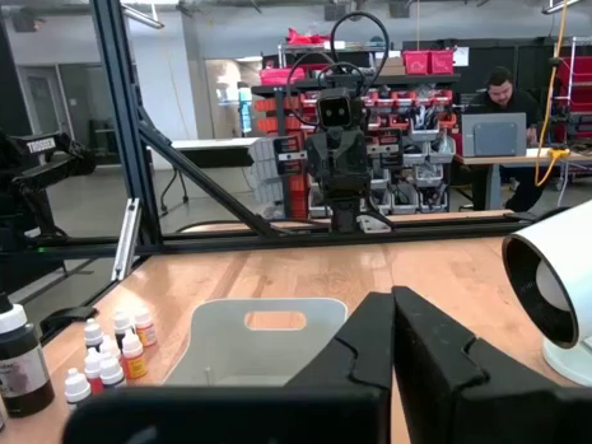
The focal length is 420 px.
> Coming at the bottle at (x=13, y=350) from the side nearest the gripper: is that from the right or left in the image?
right
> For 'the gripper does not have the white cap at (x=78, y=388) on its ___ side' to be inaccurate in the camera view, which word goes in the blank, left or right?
left
